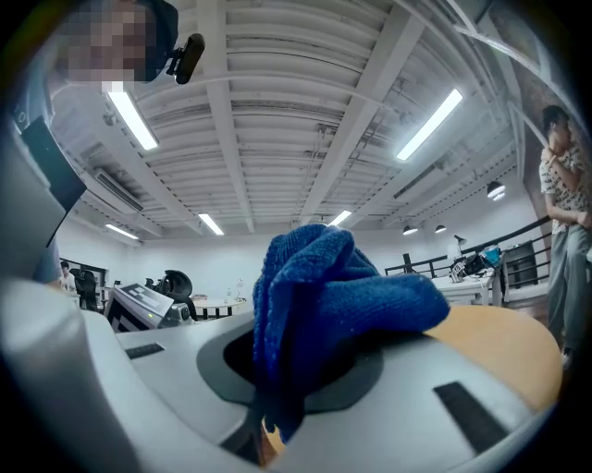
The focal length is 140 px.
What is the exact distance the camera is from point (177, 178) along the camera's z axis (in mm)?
2035

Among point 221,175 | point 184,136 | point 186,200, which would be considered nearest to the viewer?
point 184,136

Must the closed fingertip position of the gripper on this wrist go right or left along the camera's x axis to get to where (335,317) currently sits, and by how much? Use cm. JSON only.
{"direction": "right", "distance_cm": 2.7}

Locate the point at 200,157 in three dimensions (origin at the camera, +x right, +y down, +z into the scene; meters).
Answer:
(-1.485, -1.217, 1.770)

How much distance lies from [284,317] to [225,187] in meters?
3.019

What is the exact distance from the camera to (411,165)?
2077mm

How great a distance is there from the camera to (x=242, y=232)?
154.67 inches

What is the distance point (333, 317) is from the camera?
0.211 ft

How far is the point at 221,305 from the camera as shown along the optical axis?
5.719ft

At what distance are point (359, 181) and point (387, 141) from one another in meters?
1.054

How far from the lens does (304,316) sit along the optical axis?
6.9 cm

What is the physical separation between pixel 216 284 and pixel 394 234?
5.801 m

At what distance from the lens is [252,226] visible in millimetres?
3705

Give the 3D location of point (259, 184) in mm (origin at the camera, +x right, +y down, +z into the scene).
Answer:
(-692, -985, 2563)

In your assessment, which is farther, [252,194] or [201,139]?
[252,194]

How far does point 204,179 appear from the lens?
2.238 m

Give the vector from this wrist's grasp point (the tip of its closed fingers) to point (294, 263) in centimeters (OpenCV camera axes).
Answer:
(0.7, -3.8, -3.5)

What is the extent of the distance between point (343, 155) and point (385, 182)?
1.760 m

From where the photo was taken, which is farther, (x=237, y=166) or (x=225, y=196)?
(x=225, y=196)

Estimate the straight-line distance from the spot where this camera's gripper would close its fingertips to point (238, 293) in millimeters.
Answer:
2716

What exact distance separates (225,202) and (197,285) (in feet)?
7.852

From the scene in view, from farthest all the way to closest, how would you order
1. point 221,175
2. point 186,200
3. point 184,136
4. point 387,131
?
1. point 186,200
2. point 221,175
3. point 387,131
4. point 184,136

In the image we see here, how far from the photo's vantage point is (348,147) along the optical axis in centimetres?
159.7

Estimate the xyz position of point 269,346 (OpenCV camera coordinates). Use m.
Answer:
(-0.013, 0.059, 0.061)

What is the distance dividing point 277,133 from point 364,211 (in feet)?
10.162

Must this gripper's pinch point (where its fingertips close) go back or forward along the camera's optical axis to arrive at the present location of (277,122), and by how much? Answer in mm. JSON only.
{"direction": "forward", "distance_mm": 1353}
